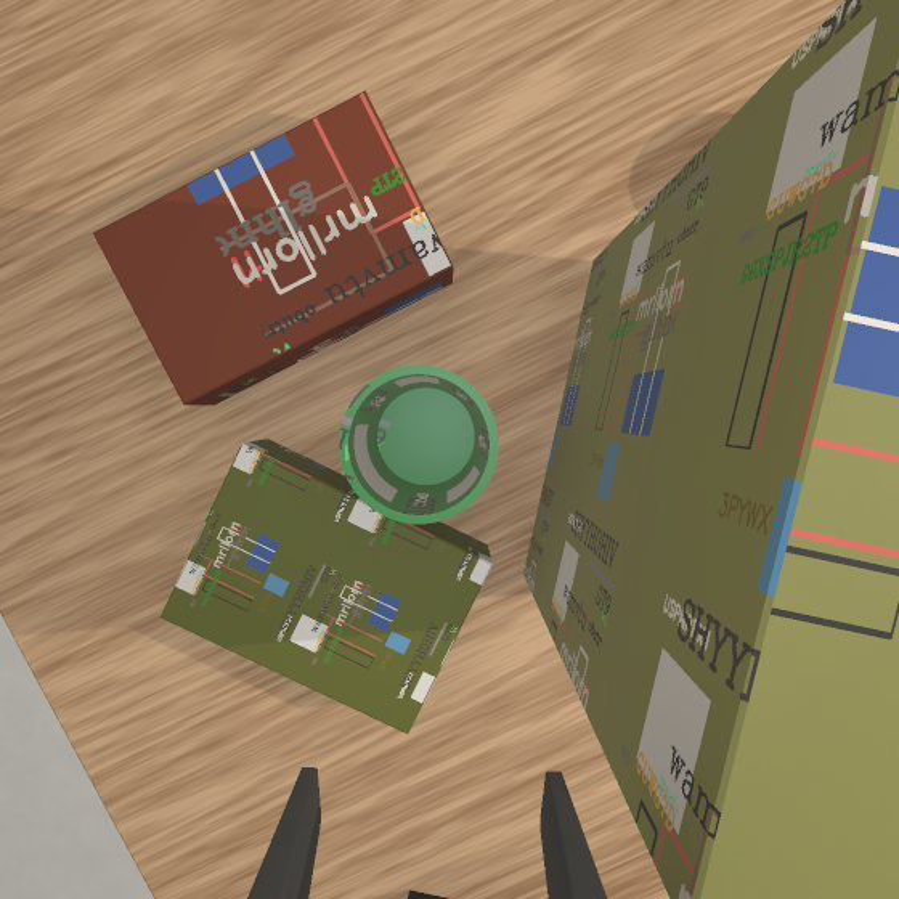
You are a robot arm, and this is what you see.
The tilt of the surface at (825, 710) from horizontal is 0 deg.
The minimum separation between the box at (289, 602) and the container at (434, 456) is 0.6 cm.
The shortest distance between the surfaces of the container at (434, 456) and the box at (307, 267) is 3.1 cm.
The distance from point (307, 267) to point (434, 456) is 10.2 cm.
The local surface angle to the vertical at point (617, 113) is 90 deg.
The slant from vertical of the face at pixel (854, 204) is 1 deg.
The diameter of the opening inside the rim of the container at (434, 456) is 5.1 cm.
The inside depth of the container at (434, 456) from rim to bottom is 7.5 cm.
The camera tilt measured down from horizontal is 87 deg.
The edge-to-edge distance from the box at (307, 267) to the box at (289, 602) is 2.6 cm.
